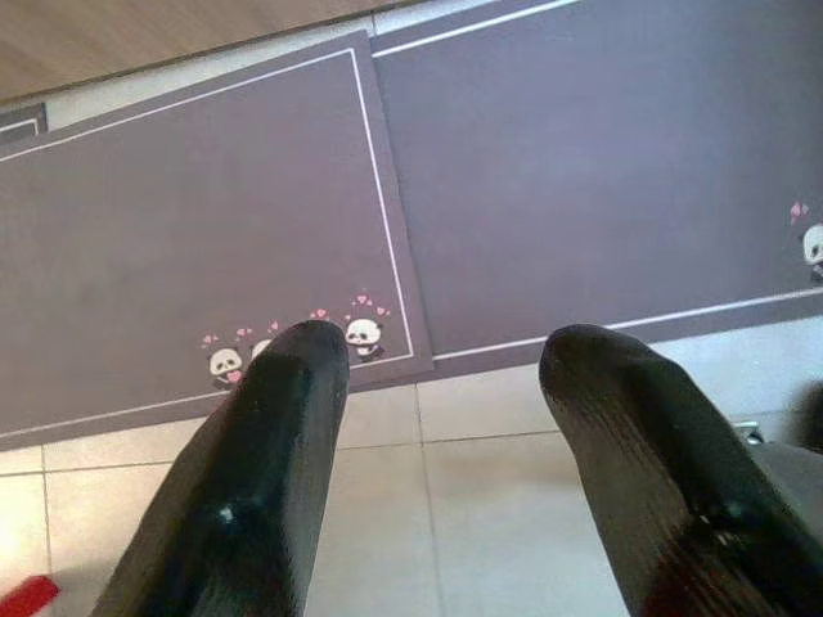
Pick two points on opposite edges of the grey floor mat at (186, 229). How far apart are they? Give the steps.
Actual size ≈ 41.9 cm
Edge pixels: (164, 96), (215, 398)
Size in pixels = √((215 - 164)² + (398 - 96)²) = 306 px
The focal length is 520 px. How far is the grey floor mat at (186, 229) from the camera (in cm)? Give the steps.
Depth = focal length · actual size / size in pixels = 520 · 41.9 / 306 = 71.2 cm
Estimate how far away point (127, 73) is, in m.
0.723
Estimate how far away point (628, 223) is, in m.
0.623
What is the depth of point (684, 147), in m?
0.620
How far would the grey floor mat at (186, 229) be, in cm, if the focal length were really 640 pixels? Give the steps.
Depth = focal length · actual size / size in pixels = 640 · 41.9 / 306 = 87.6 cm
